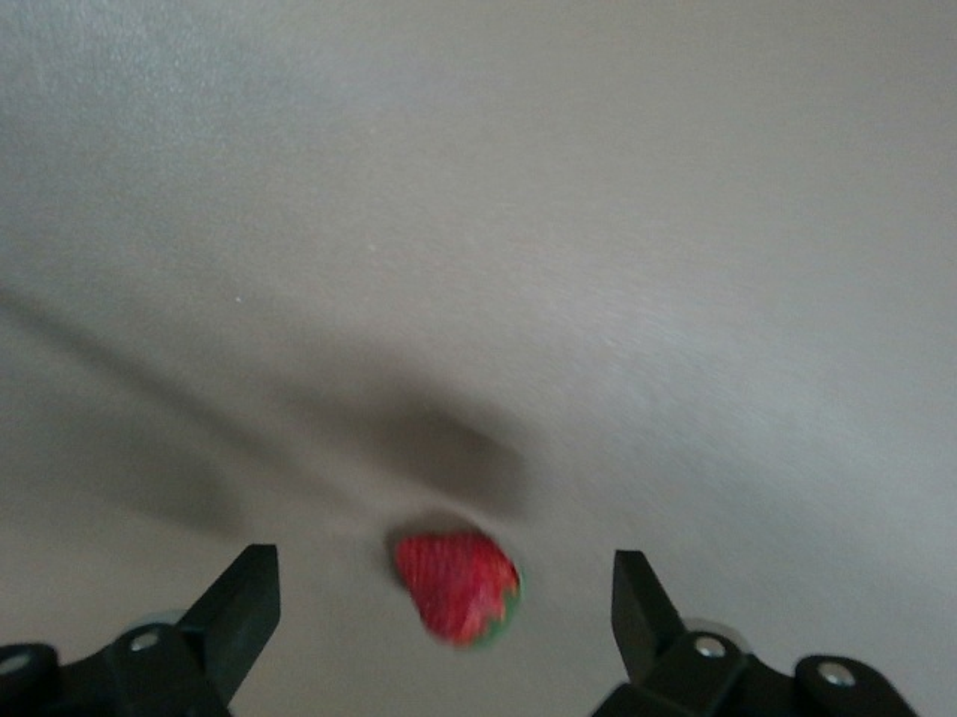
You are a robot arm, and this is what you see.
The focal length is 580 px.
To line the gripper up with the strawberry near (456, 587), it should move 0.2cm to the right and 0.5cm down.
